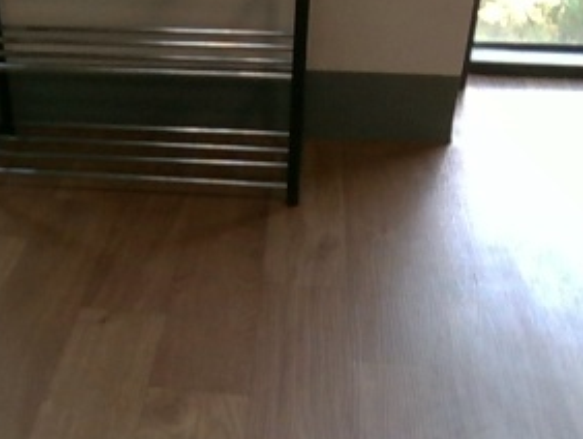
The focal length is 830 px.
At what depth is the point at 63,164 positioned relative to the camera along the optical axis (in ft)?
4.280

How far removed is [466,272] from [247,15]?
520 mm

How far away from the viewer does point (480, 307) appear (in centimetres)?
100.8

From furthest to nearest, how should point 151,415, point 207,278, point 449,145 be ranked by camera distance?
point 449,145, point 207,278, point 151,415

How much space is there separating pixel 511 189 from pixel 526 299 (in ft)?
0.974

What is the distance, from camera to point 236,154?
134.9 centimetres

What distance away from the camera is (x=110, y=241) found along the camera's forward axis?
3.608 ft

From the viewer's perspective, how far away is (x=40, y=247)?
1.076 m

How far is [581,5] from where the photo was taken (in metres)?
1.683

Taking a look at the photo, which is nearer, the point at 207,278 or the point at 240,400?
the point at 240,400

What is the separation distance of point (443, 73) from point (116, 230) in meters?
0.575

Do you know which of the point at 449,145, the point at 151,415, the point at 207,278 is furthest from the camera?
the point at 449,145

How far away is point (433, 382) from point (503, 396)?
0.071 meters

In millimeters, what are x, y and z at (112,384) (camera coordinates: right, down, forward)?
(-188, 173, 846)

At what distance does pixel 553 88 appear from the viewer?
1654mm

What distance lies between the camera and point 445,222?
1192 mm

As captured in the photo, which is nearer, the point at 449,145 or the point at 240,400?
the point at 240,400

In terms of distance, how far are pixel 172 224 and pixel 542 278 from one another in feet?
1.609

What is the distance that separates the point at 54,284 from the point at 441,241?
20.36 inches

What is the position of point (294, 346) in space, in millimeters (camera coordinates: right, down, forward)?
(2, 143, 929)

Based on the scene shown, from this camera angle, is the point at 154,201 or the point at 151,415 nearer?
the point at 151,415

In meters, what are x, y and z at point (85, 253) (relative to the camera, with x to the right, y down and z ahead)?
(-0.272, 0.045, 1.068)

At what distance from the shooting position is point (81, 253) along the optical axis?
3.501ft
